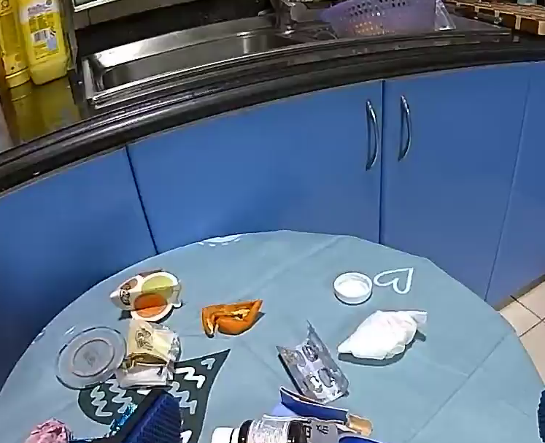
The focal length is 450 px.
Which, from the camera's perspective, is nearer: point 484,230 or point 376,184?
point 376,184

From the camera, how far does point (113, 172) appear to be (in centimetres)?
51.7

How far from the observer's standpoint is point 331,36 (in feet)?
2.686

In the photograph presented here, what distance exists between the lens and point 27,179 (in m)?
0.472

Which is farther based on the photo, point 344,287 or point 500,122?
point 500,122

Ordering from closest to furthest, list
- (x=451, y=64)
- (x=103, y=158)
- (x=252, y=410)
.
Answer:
1. (x=252, y=410)
2. (x=103, y=158)
3. (x=451, y=64)

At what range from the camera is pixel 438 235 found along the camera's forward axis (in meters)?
0.855

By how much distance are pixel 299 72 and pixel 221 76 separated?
10.1cm

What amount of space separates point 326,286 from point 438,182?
0.402 metres

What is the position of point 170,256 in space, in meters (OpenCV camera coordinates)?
(-0.133, 0.043, 0.573)

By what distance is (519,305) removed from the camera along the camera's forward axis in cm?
116.6

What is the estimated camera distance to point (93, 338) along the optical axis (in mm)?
462

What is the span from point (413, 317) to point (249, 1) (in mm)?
878

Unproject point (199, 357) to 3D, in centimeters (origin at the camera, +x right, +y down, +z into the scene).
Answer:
(-7.4, 13.0, 42.3)

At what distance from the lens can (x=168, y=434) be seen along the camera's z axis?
0.105 m

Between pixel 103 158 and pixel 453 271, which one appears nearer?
pixel 103 158

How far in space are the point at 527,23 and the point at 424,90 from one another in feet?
1.161

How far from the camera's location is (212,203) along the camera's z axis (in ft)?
1.968

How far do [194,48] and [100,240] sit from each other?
49.6cm

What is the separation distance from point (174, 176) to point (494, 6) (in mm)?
857

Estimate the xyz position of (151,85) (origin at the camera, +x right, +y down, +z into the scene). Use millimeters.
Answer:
(-162, -177, 554)

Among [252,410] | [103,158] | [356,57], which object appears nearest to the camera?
[252,410]

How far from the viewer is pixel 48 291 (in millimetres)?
540
